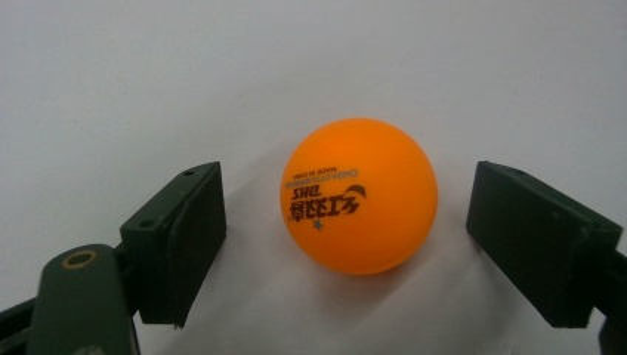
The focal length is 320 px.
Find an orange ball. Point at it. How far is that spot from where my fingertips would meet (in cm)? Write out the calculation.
Where the fingertips would meet: pixel (342, 195), depth ≈ 11.2 cm
Orange ball: pixel (360, 187), depth ≈ 6.6 cm
Forward = object depth − fingertip depth = 6.6 − 11.2 = -4.6 cm
Right of the fingertips ≈ -0.1 cm
Down from the fingertips ≈ -0.5 cm
Straight-line distance = √(forward² + right² + down²) = √((-4.6)² + (-0.1)² + (-0.5)²) = 4.6 cm
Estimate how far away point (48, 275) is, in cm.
5.5
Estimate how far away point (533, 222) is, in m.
0.067
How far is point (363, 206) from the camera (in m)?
0.066
